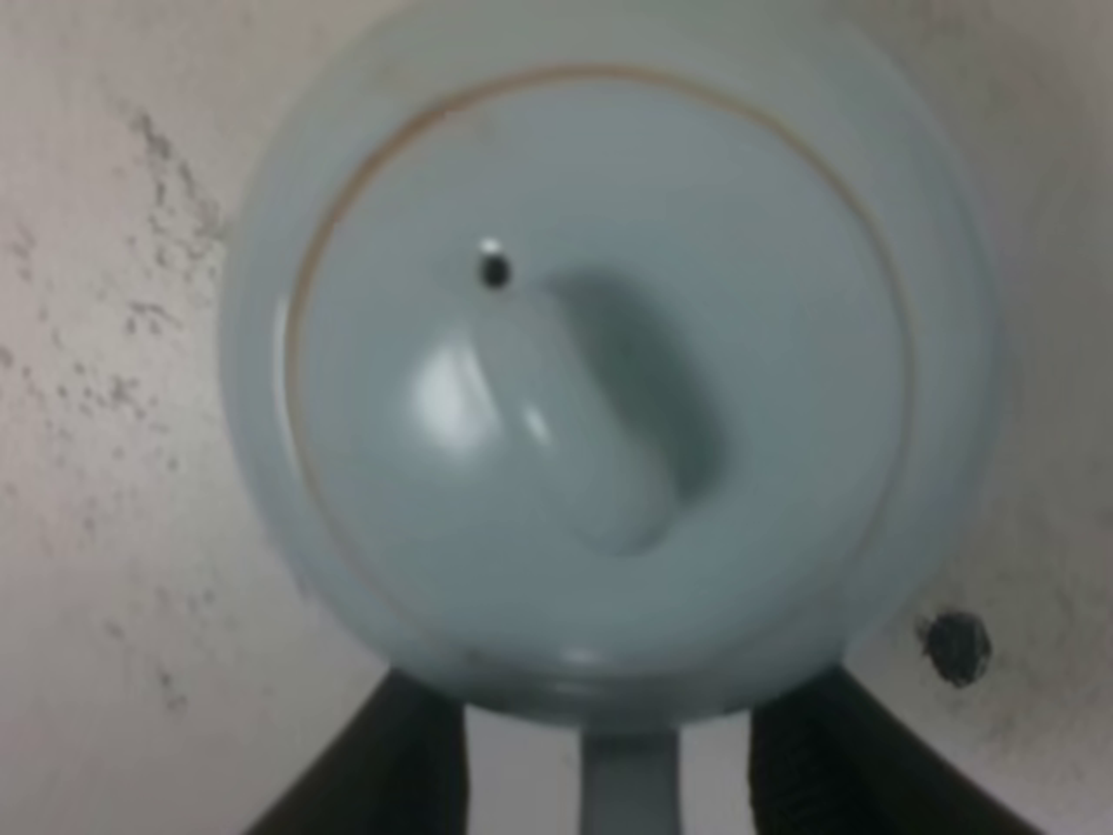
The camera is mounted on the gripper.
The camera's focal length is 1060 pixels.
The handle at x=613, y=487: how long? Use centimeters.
2.1cm
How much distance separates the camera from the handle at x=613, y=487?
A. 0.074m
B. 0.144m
A
